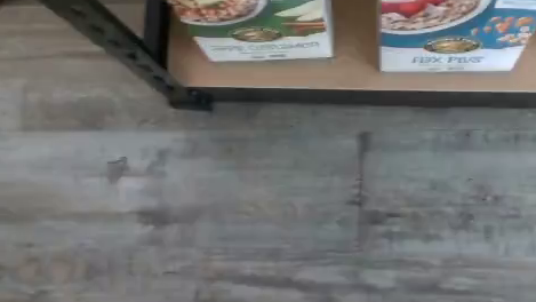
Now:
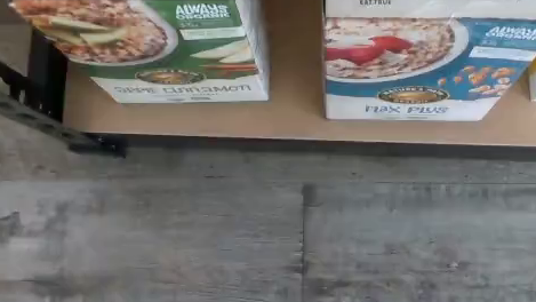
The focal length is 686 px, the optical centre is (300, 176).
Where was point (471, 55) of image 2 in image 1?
[496, 6]
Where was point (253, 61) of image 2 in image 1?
[322, 19]
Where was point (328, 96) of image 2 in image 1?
[382, 49]
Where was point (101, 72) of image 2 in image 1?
[203, 32]
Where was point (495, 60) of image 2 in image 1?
[516, 10]
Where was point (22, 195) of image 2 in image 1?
[128, 143]
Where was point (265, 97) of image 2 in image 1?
[330, 55]
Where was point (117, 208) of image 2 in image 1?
[205, 153]
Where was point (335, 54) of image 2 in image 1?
[388, 8]
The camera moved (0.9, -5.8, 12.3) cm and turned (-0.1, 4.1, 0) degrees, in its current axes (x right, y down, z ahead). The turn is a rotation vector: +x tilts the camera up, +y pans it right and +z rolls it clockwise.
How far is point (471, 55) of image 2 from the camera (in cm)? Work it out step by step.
Same point in image 1: (496, 6)
Lens distortion: small
With the camera's turn undone = (496, 6) rotated by (0.1, -4.1, 0) degrees = (444, 8)
Parallax in y = 8 - 55 = -47 px
Pixels from centre = 8 - 176 = -168 px
Depth = (focal length · move down - pixels from centre · move ahead) / parallax = (686 · (-5.8) - (-168) · 12.3) / (-47) = (-3978.8 - (-2066.4)) / (-47) = -1912.4 / (-47) = 40.7 cm
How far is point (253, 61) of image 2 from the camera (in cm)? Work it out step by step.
Same point in image 1: (322, 19)
Lens distortion: small
With the camera's turn undone = (322, 19) rotated by (0.1, -4.1, 0) degrees = (273, 18)
Parallax in y = 18 - 61 = -43 px
Pixels from centre = 18 - 176 = -158 px
Depth = (focal length · move down - pixels from centre · move ahead) / parallax = (686 · (-5.8) - (-158) · 12.3) / (-43) = (-3978.8 - (-1943.4)) / (-43) = -2035.4 / (-43) = 47.3 cm
